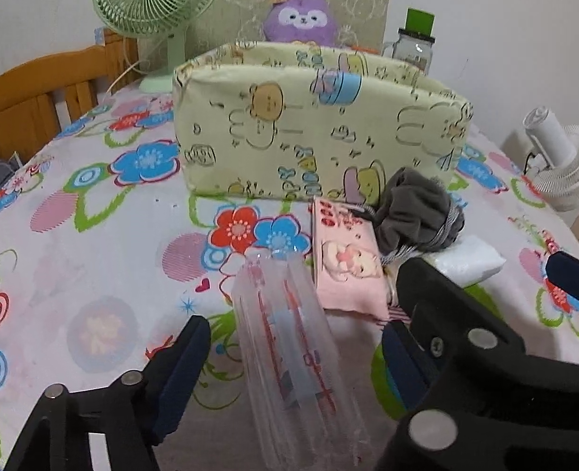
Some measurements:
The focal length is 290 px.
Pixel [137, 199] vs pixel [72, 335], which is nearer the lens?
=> pixel [72, 335]
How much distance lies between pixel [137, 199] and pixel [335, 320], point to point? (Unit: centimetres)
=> Straight line: 17.3 centimetres.
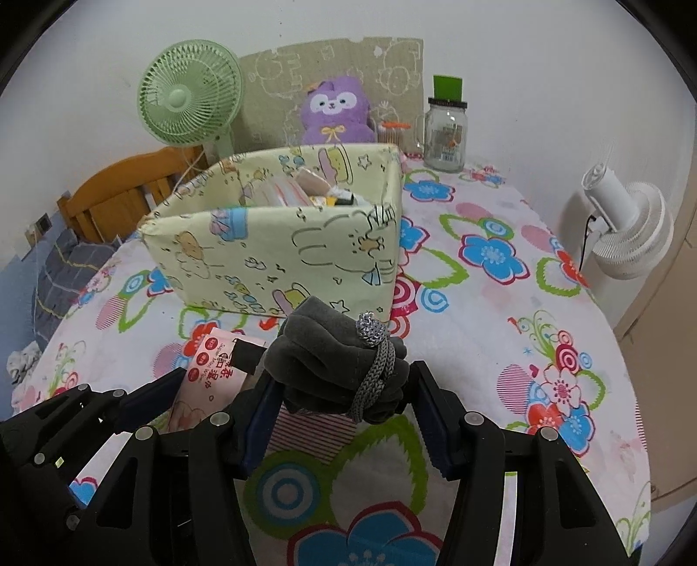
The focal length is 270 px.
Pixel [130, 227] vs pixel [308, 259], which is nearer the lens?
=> pixel [308, 259]
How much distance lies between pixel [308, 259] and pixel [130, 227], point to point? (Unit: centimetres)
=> Straight line: 98.5 centimetres.
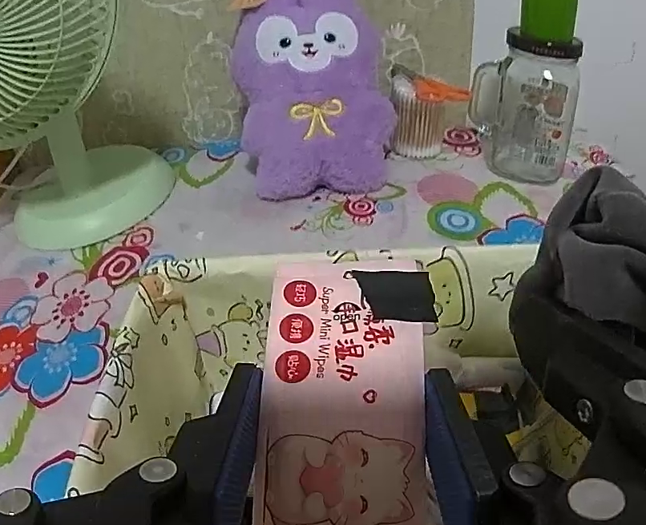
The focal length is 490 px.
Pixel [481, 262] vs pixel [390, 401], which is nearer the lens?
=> pixel [390, 401]
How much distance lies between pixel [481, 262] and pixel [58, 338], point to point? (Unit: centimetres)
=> Straight line: 28.1 centimetres.
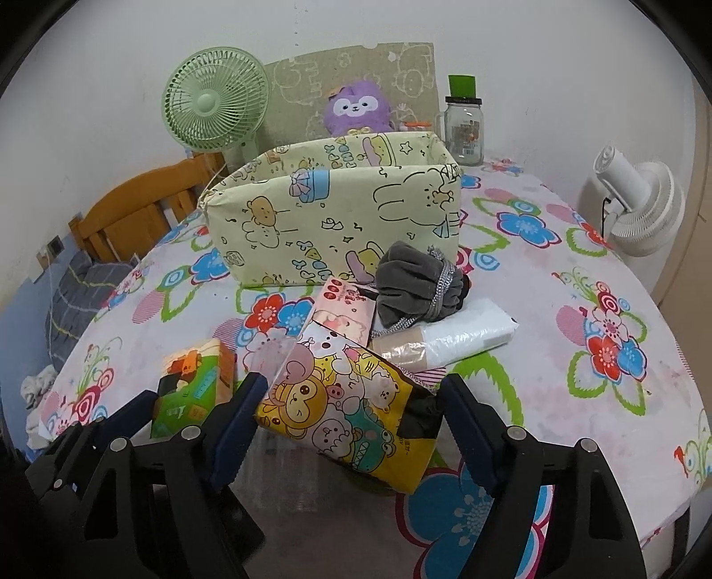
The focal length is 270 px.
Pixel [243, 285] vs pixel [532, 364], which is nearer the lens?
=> pixel [532, 364]
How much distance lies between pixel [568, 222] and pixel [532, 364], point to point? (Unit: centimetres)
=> Straight line: 25.0 centimetres.
